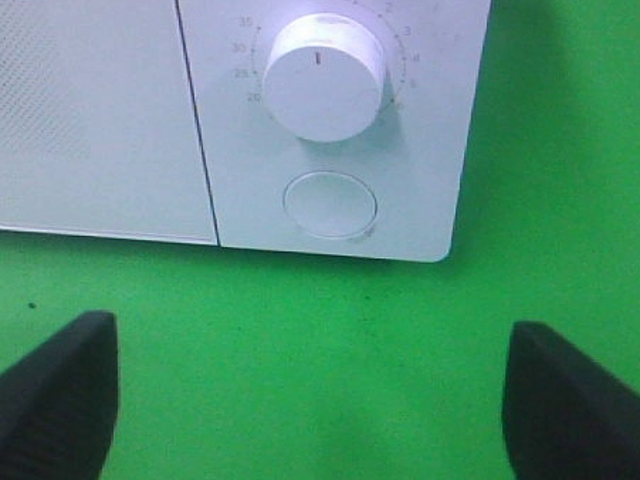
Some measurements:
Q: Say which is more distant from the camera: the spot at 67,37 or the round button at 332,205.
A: the round button at 332,205
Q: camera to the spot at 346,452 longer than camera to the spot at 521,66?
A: no
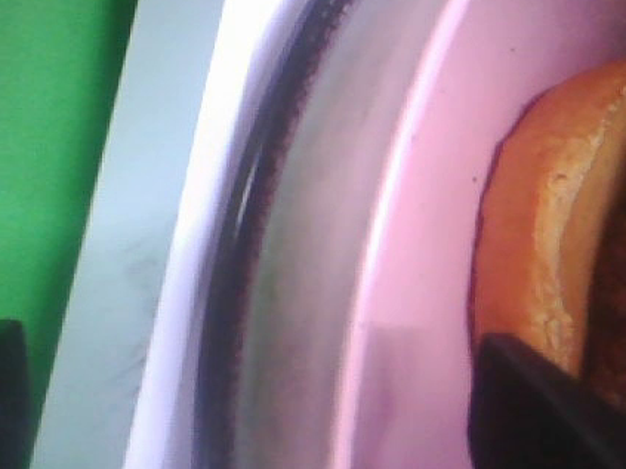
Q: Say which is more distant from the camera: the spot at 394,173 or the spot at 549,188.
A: the spot at 549,188
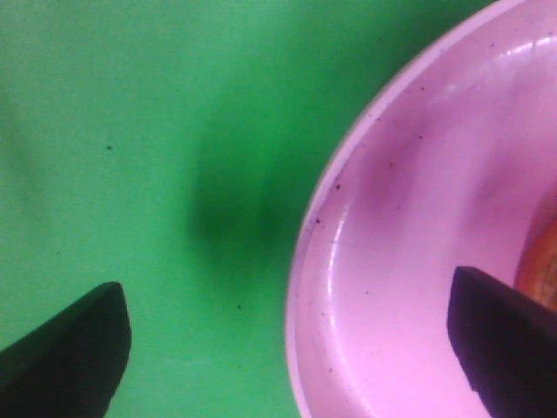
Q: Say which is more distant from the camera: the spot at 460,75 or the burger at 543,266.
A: the burger at 543,266
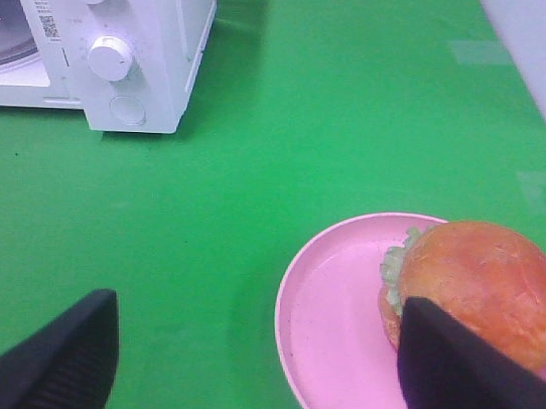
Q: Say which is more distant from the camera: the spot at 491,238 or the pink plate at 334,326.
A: the pink plate at 334,326
